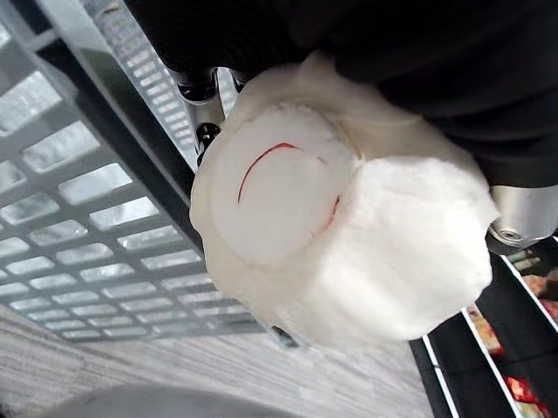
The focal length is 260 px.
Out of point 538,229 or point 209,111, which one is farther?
point 209,111

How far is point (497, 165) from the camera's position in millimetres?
72

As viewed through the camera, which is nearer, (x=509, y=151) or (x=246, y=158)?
(x=509, y=151)

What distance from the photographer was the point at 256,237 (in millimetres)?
93

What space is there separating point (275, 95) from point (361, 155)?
3.7 centimetres

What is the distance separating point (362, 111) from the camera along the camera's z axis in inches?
2.81

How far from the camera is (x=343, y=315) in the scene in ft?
0.258

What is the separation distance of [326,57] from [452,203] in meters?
0.053

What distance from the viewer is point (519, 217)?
9.2 centimetres

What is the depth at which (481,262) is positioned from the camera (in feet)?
0.234

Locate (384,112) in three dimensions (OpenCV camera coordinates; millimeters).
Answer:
(25, -27, 69)

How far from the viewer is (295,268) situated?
0.081m

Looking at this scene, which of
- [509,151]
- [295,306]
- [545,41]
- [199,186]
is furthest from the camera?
[199,186]

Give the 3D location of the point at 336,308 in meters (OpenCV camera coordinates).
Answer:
(0.015, 0.027, 0.078)

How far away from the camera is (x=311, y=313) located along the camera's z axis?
0.266 feet

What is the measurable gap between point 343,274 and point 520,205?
6.7cm

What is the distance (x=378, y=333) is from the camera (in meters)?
0.079

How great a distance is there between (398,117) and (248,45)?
0.174 ft

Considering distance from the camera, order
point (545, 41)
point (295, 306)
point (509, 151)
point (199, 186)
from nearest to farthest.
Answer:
point (545, 41) < point (509, 151) < point (295, 306) < point (199, 186)

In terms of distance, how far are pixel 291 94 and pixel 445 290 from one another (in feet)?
0.244

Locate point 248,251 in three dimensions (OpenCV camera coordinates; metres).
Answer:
(-0.014, 0.012, 0.095)

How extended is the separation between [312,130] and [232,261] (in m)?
0.056
